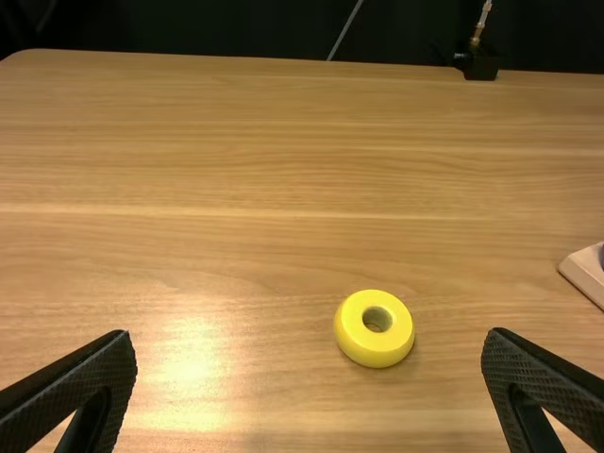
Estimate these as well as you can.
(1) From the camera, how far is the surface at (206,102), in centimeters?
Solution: It's 45.0 centimeters away.
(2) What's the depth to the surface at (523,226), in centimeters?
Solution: Somewhere near 31.5 centimeters.
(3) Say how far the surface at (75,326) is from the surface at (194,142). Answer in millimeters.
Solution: My estimate is 217 millimeters.
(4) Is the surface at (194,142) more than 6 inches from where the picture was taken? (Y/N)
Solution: Y
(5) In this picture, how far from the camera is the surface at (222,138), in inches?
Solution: Somewhere near 15.4 inches.
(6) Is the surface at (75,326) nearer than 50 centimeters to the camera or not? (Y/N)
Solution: Y
